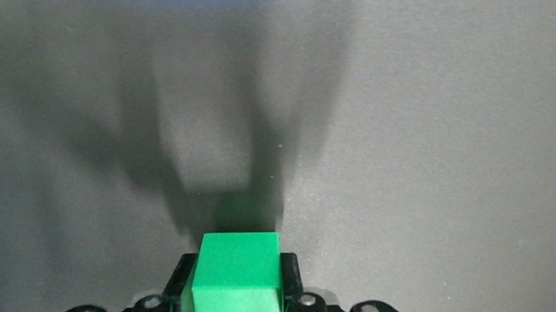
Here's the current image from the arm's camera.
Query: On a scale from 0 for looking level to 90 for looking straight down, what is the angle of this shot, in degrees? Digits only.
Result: 63
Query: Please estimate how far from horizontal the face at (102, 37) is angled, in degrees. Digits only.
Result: 0
